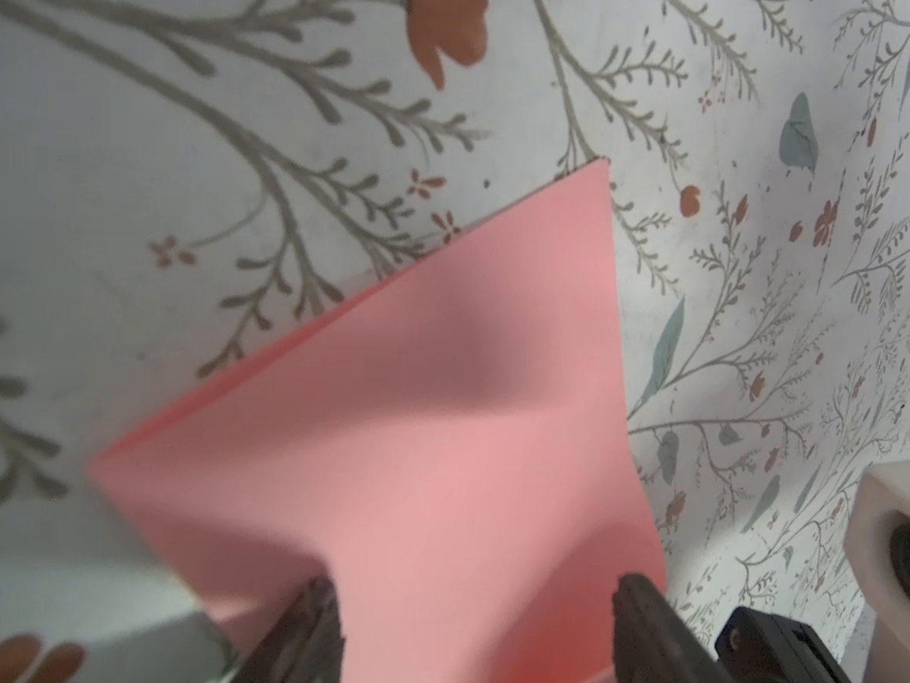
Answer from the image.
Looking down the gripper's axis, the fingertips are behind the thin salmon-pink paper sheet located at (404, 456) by 0.015 meters.
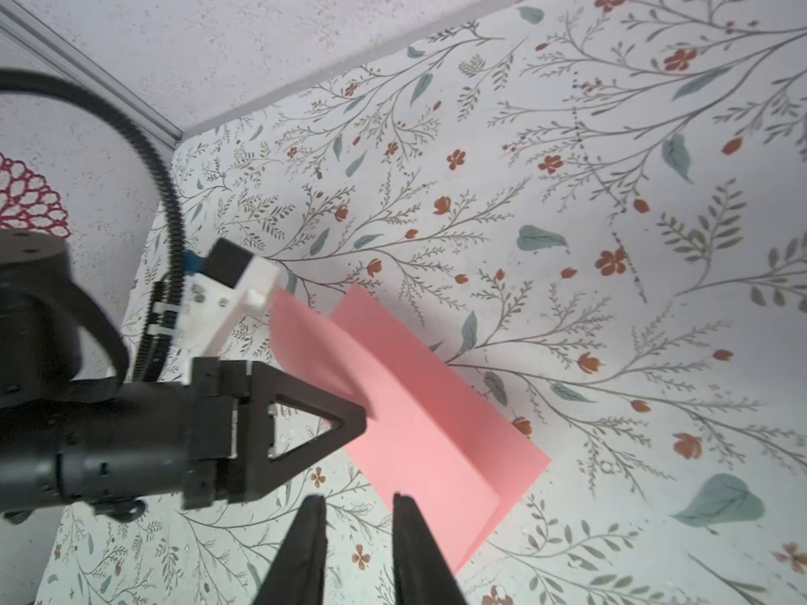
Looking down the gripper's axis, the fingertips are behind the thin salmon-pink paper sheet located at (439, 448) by 0.087 meters.
